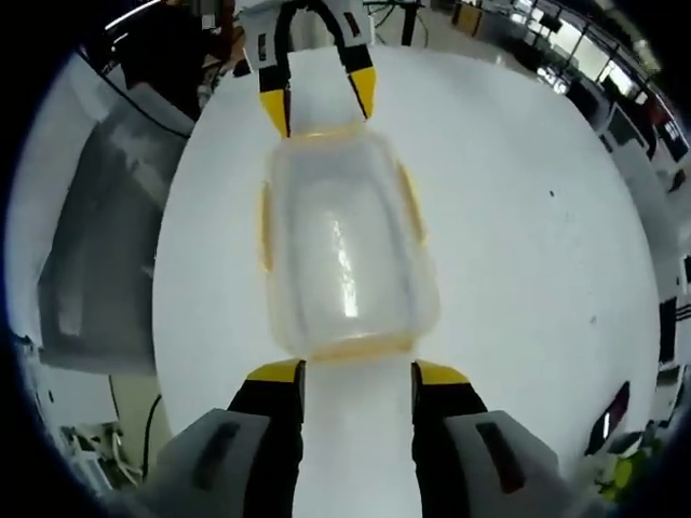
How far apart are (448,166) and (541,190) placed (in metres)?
0.16

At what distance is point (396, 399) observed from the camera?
18.1 cm

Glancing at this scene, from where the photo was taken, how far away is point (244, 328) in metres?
0.20

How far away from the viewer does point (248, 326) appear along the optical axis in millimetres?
201

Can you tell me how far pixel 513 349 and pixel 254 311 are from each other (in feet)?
0.89

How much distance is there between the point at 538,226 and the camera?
0.23m

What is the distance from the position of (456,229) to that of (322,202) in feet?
0.48

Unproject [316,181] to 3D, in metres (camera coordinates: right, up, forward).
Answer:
(-0.043, 0.092, 0.245)

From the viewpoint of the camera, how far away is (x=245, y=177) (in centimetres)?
25.1

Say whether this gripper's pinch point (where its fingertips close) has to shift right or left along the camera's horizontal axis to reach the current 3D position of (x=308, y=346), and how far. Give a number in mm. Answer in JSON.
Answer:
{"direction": "left", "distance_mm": 53}

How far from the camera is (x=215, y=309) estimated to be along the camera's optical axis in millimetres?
206

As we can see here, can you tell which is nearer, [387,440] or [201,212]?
[387,440]

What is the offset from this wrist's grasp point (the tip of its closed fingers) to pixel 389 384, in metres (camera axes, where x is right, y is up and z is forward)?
(0.020, -0.055, 0.057)

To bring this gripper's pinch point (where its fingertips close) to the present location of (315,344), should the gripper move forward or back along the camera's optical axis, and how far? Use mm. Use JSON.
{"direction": "forward", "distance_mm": 69}

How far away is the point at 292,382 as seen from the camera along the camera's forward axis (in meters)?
0.08

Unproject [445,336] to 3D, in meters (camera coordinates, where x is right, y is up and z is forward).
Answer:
(0.085, -0.069, 0.196)

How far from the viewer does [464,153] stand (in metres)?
0.26

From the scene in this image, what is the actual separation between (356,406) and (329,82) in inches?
18.58

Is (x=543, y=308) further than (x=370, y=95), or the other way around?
(x=543, y=308)

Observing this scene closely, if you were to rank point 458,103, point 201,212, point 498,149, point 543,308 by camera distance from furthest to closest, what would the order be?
point 458,103 > point 498,149 > point 201,212 > point 543,308

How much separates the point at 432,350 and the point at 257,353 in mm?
165

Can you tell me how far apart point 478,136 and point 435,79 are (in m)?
0.18

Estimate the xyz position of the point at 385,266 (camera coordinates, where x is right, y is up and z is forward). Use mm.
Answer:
(30, -3, 216)

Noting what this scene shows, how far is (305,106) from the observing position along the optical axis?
0.950 ft

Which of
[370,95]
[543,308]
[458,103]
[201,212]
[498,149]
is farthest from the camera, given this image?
[458,103]

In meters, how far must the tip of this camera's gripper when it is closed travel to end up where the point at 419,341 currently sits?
0.09

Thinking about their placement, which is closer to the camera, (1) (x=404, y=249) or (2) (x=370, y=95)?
(2) (x=370, y=95)
